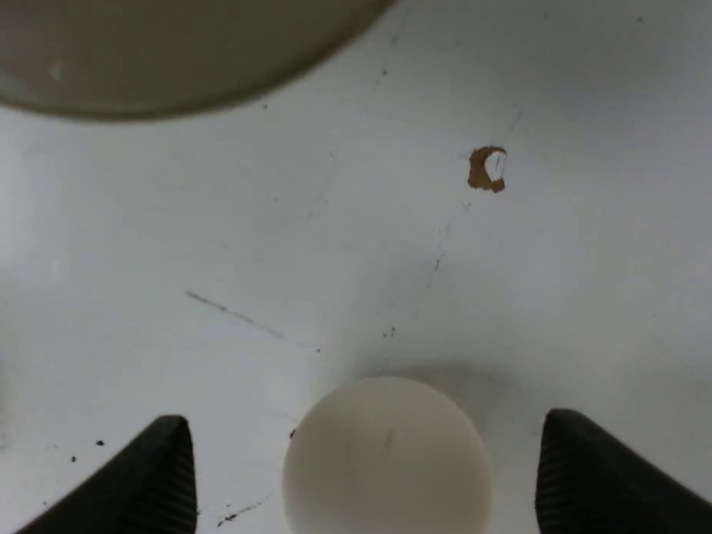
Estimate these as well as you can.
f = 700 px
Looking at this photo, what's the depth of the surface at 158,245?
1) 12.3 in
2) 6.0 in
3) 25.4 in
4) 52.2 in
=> 2
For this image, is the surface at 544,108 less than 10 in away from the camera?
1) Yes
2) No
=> 1
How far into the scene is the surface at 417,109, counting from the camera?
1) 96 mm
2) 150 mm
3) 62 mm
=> 2
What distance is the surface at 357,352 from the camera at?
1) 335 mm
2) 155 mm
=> 2
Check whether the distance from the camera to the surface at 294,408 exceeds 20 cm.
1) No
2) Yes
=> 1
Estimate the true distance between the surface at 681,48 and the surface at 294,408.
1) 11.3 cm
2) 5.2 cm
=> 1
